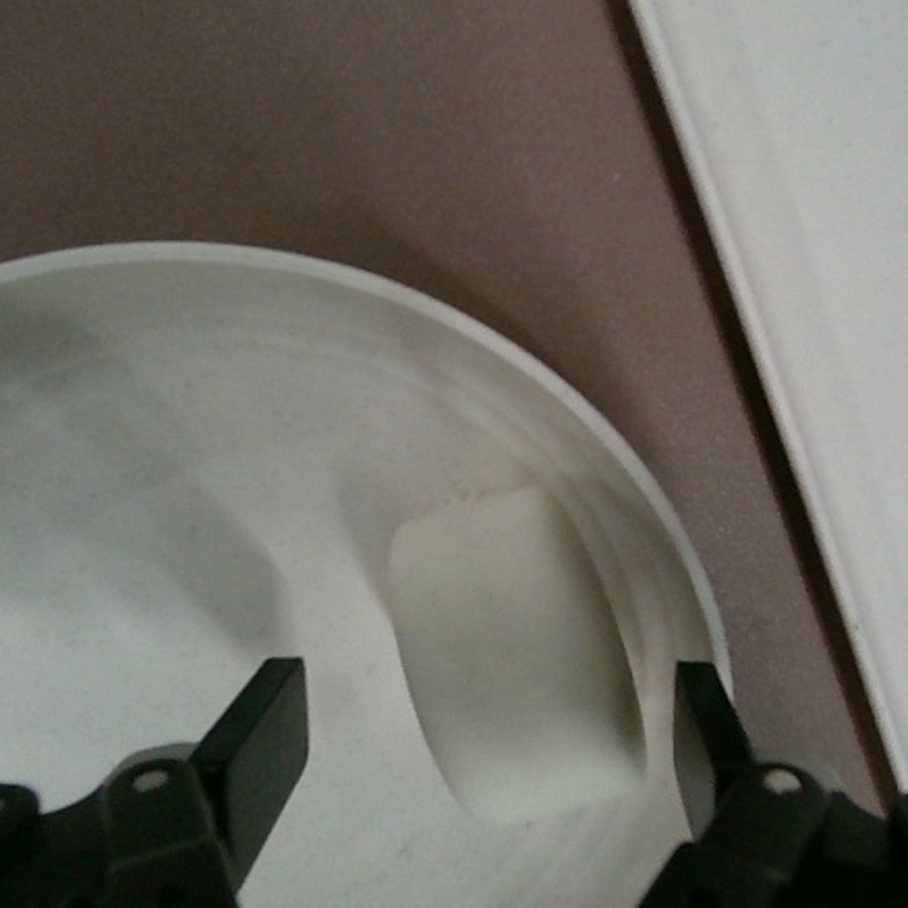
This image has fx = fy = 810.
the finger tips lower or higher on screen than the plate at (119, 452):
Lower
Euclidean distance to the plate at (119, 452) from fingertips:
3.6 in
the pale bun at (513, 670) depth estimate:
5.7 in
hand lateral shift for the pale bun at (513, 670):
Right: 0.2 in
